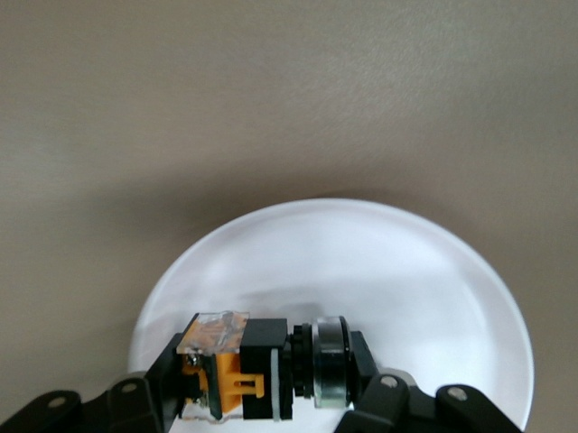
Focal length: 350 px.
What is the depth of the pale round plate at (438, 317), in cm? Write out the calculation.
Real size ≈ 16.0 cm
Opposite edges: (165, 273), (525, 326)
Apparent size = √((525 - 165)² + (326 - 273)²) = 364 px
Depth = focal length × real size / apparent size = 350 × 16.0 / 364 = 15.4 cm
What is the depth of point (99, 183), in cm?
16.9
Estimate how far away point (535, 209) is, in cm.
15.9
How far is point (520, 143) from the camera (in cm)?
15.3
